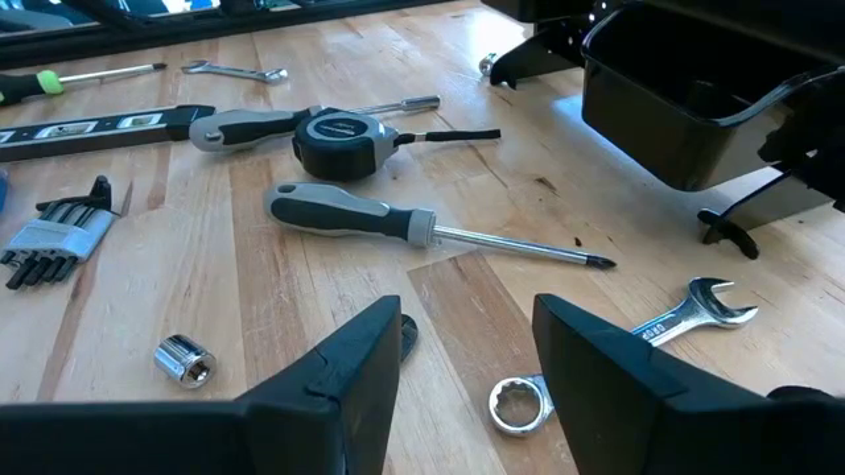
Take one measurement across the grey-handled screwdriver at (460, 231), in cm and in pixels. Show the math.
True size ~ 19.0 cm
Edge pixels: (264, 199), (595, 254)
Apparent size = sqrt((595 - 264)**2 + (254 - 199)**2) = 336 px
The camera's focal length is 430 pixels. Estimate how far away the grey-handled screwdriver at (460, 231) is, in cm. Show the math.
Depth = focal length * true size / apparent size = 430 * 19.0 / 336 = 24.3 cm
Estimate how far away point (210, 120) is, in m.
0.324
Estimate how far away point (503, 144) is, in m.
0.330
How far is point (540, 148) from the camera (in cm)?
32.4
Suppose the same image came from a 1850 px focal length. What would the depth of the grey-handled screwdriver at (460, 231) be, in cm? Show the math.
Depth = focal length * true size / apparent size = 1850 * 19.0 / 336 = 104.6 cm
